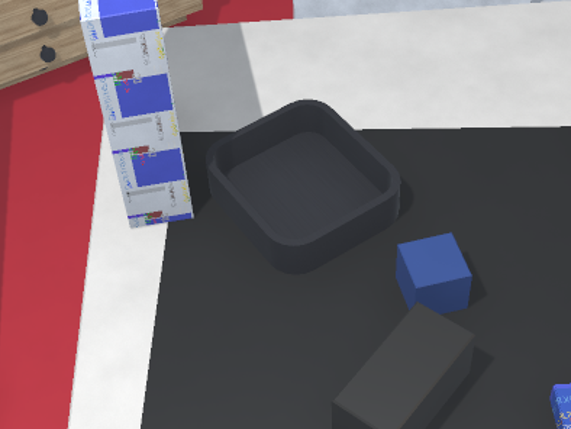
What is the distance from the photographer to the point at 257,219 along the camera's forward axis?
84.3 centimetres

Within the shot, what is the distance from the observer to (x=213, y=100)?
0.987 metres

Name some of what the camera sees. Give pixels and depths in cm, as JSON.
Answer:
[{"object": "box", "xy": [129, 57], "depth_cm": 75.2}, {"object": "block", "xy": [434, 274], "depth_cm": 79.4}]

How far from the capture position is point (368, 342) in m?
0.808

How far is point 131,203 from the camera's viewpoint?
34.13 inches

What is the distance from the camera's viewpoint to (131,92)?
77.7 centimetres

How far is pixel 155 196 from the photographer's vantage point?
866 mm

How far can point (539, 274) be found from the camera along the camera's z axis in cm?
84.3

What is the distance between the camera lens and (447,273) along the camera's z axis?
79.4cm
